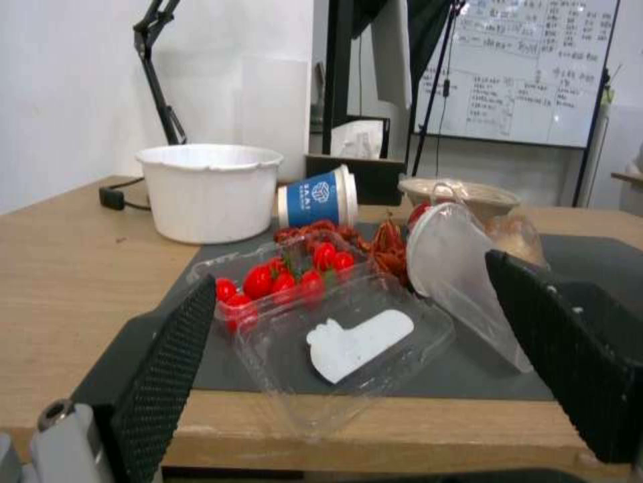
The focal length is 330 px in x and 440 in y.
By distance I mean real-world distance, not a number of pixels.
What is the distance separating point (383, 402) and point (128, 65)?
812mm

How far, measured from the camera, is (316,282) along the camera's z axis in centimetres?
32.9

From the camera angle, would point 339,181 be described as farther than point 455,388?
Yes

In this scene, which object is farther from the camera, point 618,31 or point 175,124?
point 618,31

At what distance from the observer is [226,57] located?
2.448ft

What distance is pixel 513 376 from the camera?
27.3cm

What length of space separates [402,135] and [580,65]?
4.677 feet

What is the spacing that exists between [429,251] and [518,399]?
0.128 m

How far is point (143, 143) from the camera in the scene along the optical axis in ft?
2.582

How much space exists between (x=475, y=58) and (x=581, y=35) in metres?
0.860

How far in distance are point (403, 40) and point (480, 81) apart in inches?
65.00

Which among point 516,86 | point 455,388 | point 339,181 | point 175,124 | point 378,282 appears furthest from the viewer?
point 516,86

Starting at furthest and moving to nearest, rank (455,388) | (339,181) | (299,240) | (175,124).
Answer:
1. (175,124)
2. (339,181)
3. (299,240)
4. (455,388)

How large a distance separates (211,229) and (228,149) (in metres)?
0.203

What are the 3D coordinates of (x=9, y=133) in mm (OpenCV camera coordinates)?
(-754, -210, 767)

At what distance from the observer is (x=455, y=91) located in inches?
98.44

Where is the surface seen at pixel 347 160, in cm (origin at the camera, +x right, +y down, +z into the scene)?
(5.2, -14.1, 69.9)

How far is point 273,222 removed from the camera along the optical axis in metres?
0.560

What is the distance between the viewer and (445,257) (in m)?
0.325

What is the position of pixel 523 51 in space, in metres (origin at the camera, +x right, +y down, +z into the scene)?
(1.539, -1.140, 2.473)

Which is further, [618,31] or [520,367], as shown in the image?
[618,31]

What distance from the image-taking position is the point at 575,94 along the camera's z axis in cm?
257.9

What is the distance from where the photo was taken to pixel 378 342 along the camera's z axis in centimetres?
29.5
